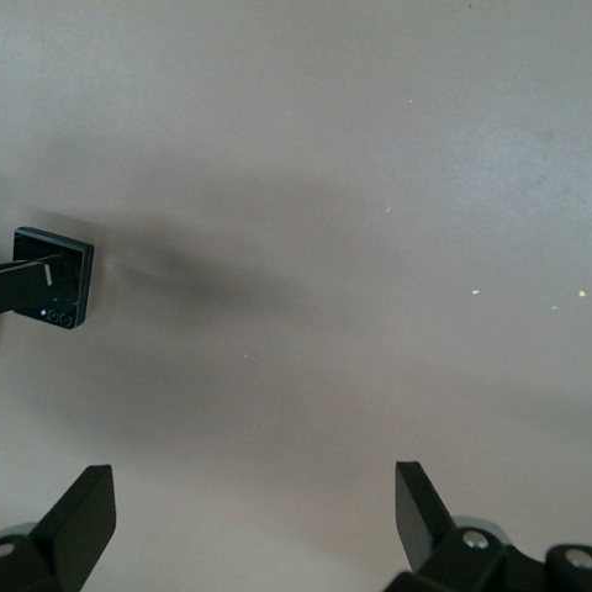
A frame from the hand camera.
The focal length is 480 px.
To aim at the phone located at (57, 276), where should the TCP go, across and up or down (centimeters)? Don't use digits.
Twenty centimetres to the left, then five centimetres up
